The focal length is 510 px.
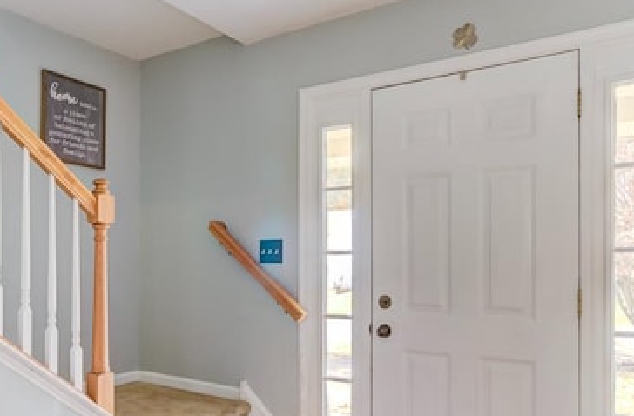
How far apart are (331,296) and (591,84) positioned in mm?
1460

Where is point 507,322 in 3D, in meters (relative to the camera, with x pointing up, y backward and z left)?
(-0.49, -2.10, -0.80)

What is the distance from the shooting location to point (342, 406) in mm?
2506

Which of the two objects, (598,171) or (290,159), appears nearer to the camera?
(598,171)

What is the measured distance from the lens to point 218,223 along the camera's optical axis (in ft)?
9.71

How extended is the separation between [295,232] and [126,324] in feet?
4.63

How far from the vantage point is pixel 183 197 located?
3.21 m

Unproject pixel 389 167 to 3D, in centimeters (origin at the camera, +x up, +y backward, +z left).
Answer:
(18, -245, -34)

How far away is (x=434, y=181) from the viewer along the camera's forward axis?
233 cm

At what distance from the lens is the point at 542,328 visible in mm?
2029

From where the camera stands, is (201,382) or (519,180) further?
(201,382)

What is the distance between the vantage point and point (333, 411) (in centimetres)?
253

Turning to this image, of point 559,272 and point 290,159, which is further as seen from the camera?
point 290,159

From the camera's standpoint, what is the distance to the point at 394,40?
8.23 ft

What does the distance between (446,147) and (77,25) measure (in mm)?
2165

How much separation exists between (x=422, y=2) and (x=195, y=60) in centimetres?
145

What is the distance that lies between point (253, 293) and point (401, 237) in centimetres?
94

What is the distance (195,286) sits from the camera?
3098 millimetres

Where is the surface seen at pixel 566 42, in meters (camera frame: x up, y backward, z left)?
(0.64, -2.10, -0.98)

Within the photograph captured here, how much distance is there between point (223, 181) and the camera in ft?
9.91

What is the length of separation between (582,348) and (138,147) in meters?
2.85
